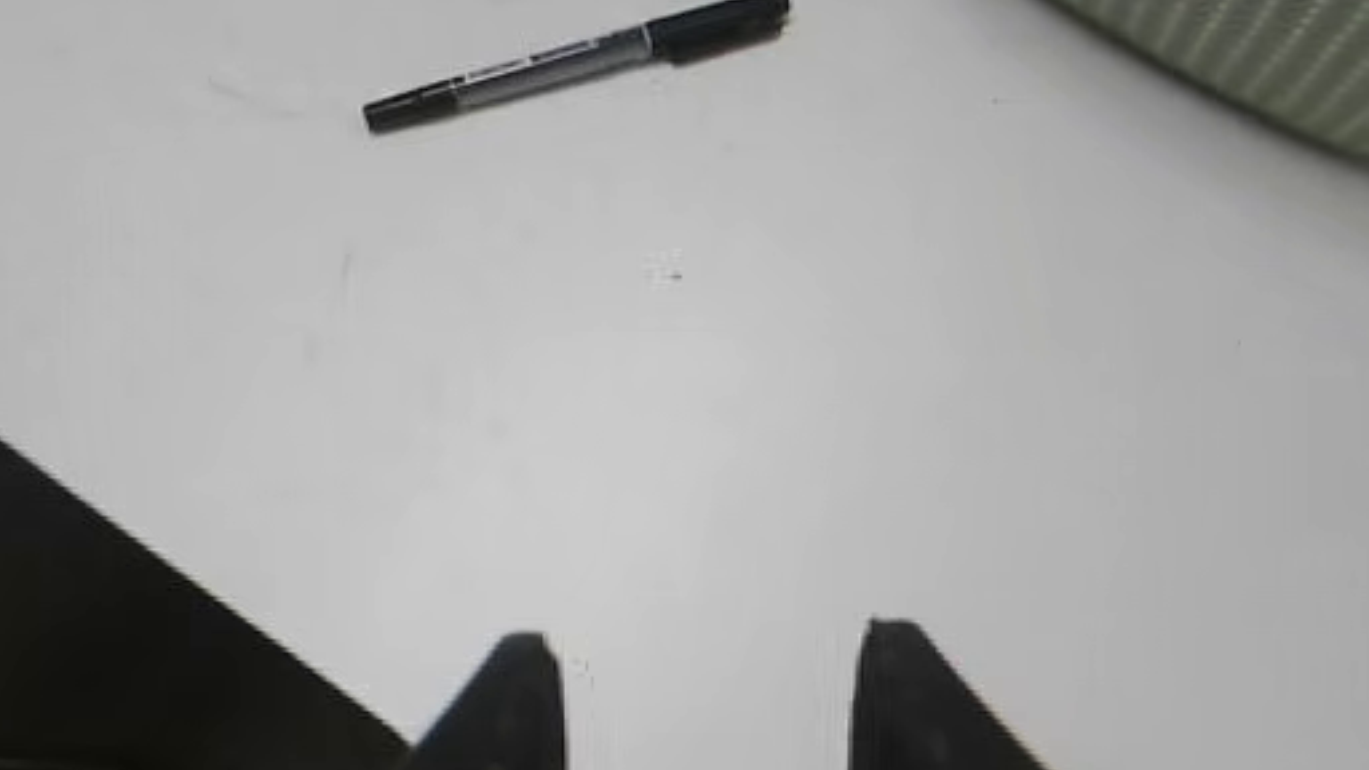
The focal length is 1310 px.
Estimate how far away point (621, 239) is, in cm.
38.3
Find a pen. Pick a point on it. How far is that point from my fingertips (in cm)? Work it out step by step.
Where the fingertips would meet: at (716, 733), depth ≈ 12.1 cm
Pen: at (573, 57), depth ≈ 39.8 cm
Forward = object depth - fingertip depth = 39.8 - 12.1 = 27.7 cm
Right of the fingertips ≈ -4.6 cm
Down from the fingertips ≈ -14.7 cm
Straight-line distance = √(forward² + right² + down²) = √(27.7² + (-4.6)² + (-14.7)²) = 31.7 cm
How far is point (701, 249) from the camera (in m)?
0.384
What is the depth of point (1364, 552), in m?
0.363
